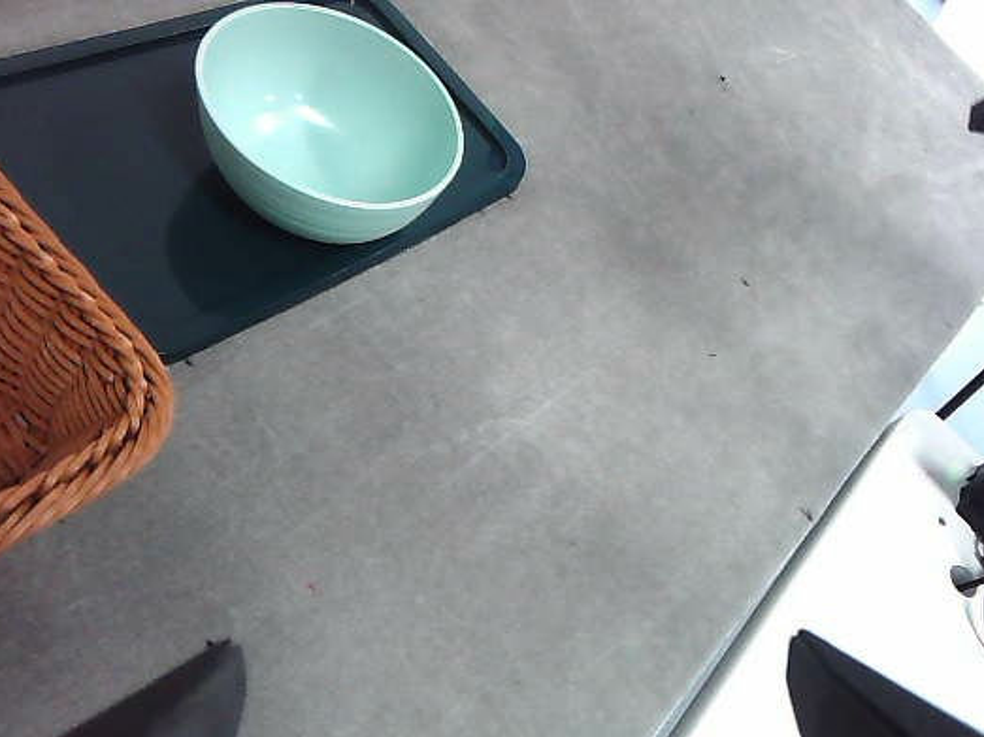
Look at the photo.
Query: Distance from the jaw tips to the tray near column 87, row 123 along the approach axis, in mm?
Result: 318
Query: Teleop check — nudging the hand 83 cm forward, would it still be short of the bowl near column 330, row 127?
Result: No.
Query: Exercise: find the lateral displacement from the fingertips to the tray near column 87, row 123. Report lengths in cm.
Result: 19.9 left
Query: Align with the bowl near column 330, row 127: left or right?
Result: left
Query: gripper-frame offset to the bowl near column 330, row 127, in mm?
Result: 99 left / 74 up / 372 forward
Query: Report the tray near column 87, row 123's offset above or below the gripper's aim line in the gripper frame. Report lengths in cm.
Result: 7.5 up
